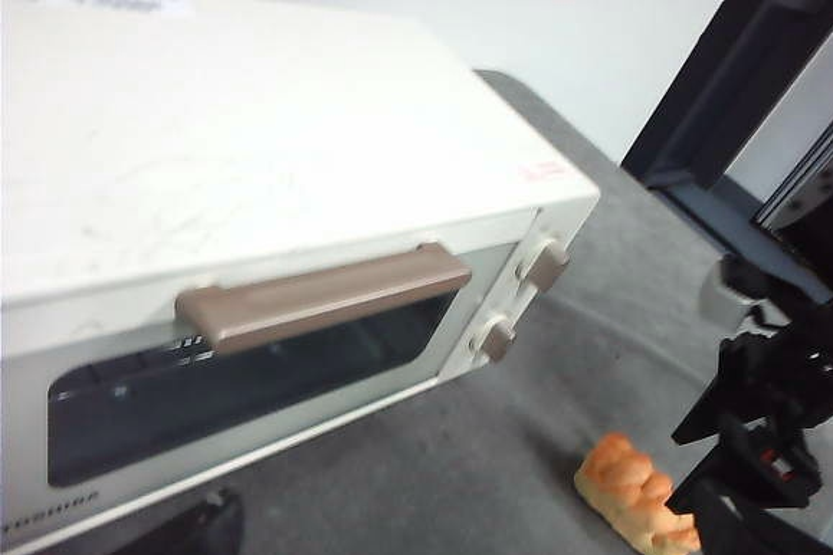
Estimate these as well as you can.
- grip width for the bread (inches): 2.2
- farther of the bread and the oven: bread
